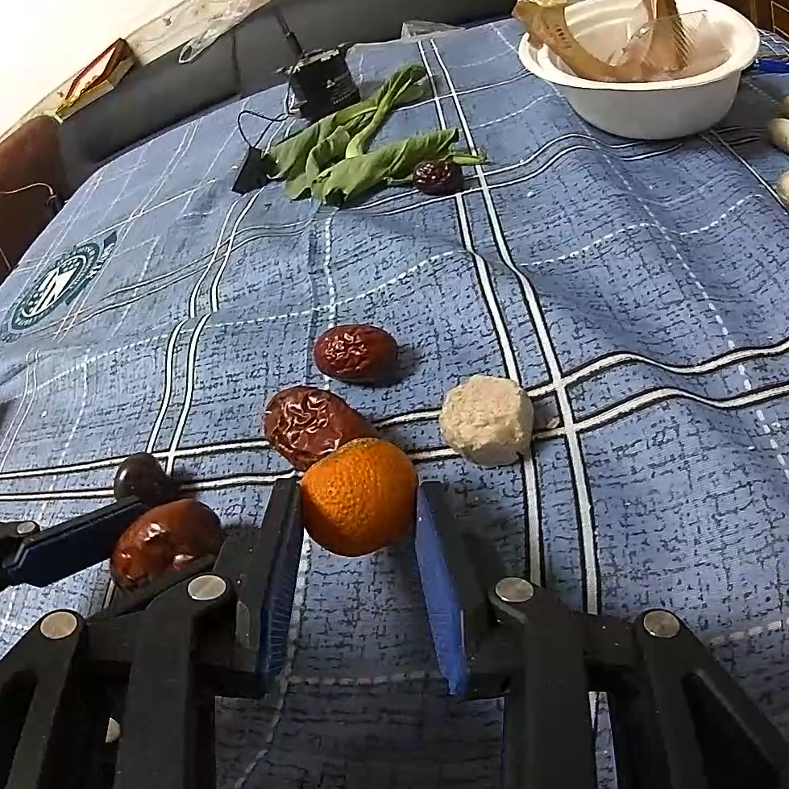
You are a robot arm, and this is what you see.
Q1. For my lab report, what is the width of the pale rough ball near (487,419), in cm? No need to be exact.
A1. 3 cm or so.

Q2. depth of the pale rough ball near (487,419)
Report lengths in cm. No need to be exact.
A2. I'd estimate 14 cm.

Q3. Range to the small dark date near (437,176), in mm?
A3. Maybe 243 mm.

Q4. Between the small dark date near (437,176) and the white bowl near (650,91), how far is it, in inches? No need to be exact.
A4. I'd say 5 in.

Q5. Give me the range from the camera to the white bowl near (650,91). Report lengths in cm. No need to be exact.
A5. The white bowl near (650,91) sits about 17 cm away.

